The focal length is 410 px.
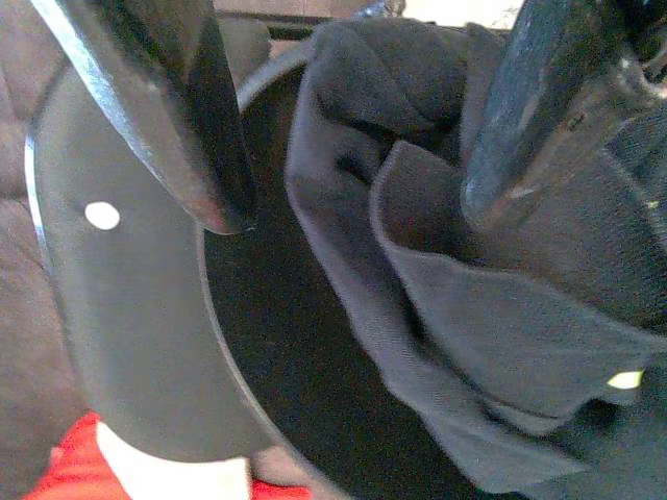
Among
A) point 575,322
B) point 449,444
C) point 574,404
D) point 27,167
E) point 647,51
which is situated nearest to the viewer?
point 647,51

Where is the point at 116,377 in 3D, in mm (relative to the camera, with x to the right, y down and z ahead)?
(-188, 105, 355)

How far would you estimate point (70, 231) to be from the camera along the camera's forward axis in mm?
317

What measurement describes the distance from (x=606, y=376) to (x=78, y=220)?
346 mm

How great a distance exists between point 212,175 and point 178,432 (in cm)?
38.5

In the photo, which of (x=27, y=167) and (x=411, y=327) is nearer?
(x=411, y=327)

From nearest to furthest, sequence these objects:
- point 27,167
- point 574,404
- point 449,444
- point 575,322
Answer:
point 575,322
point 574,404
point 449,444
point 27,167

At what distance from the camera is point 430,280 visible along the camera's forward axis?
4.33 inches

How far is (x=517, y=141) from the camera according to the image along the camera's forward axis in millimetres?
73

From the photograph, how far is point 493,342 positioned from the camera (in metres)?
0.118

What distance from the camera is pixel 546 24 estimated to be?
63mm

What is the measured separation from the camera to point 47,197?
306 millimetres

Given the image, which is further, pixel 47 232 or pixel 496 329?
pixel 47 232

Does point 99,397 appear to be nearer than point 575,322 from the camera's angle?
No

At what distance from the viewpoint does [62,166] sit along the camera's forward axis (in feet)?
0.996

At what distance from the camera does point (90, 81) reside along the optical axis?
6.0cm

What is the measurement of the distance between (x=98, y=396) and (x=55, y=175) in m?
0.189

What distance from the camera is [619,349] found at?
10.2 cm

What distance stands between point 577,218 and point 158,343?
0.343m

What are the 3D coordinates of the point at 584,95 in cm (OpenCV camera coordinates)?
(3.7, -2.4, 6.1)

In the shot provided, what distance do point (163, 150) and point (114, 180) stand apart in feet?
0.969

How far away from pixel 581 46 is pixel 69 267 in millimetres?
362

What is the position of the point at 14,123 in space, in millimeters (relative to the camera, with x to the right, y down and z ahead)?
(-567, -236, 725)
